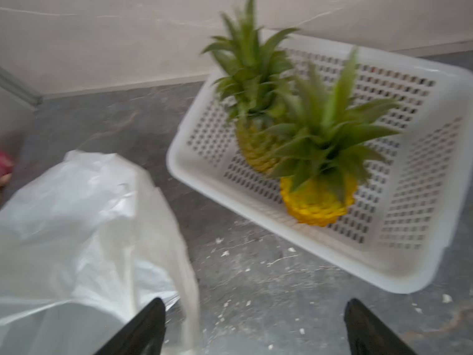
**Question:** Which side of the photo, top or bottom, should a crop start from so that the green pineapple located at (253, 64) disappears before the yellow pineapple located at (326, 129)?
**Answer:** top

**Question:** If a cloth is pulled across the picture starting from the right edge, which gets covered first: the green pineapple located at (253, 64) or the yellow pineapple located at (326, 129)?
**Answer:** the yellow pineapple

**Question:** If the image were rotated 90 degrees clockwise, would the green pineapple located at (253, 64) be above or below the yellow pineapple located at (326, 129)?
**Answer:** above

